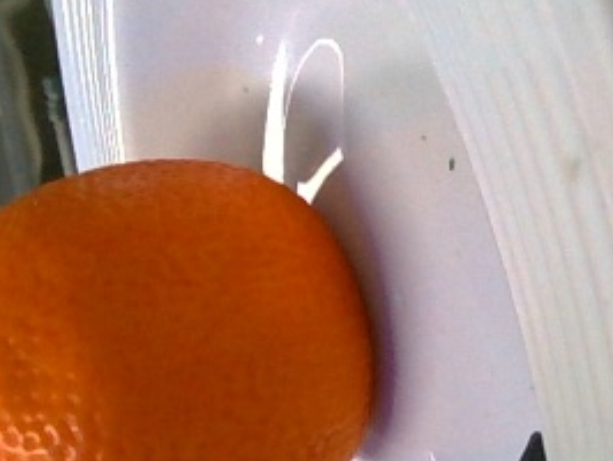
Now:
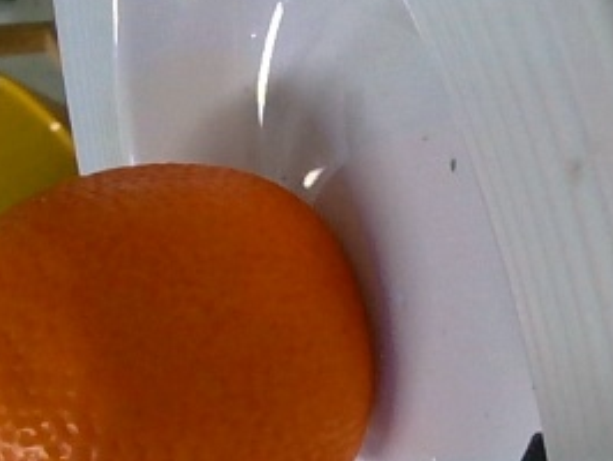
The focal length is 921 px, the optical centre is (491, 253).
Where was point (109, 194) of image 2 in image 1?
moved
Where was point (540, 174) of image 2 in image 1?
moved
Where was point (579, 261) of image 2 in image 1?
moved
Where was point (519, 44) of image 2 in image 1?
moved
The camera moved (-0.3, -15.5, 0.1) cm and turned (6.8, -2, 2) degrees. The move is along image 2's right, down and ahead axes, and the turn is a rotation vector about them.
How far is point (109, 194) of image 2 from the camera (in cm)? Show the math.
Same point in image 1: it moved, so can't triangulate
Depth by eye ≈ 14.1 cm
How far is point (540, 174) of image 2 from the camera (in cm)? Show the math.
Same point in image 1: it moved, so can't triangulate
Depth by eye ≈ 6.3 cm
